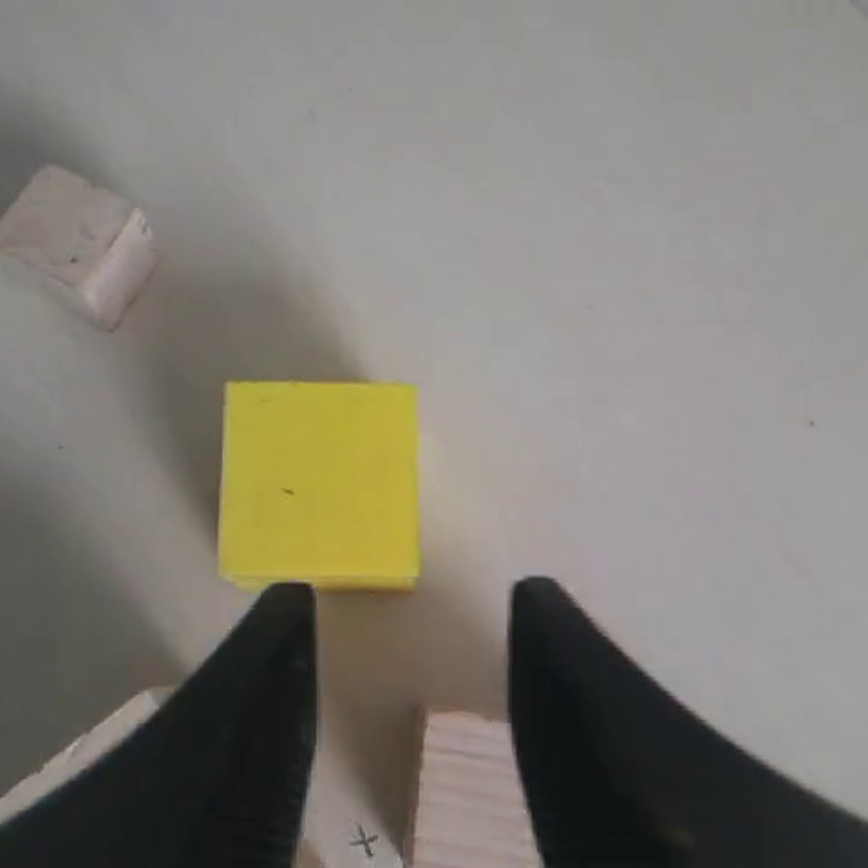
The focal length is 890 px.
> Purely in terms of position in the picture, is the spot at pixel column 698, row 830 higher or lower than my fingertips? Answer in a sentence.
The spot at pixel column 698, row 830 is lower in the picture.
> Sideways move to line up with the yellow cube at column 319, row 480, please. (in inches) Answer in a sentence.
I need to move sideways to line up with the yellow cube at column 319, row 480, and the move is 1 inch to the left.
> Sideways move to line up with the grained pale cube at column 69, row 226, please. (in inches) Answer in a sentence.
I need to move sideways to line up with the grained pale cube at column 69, row 226, and the move is 5 inches to the left.
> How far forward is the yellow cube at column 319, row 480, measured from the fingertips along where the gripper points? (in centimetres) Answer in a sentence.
Along the gripper's pointing direction, the yellow cube at column 319, row 480 lies ahead of the fingertips by 15 centimetres.
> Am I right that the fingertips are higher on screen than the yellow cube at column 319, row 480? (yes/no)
No.
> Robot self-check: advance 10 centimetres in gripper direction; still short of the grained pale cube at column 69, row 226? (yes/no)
yes
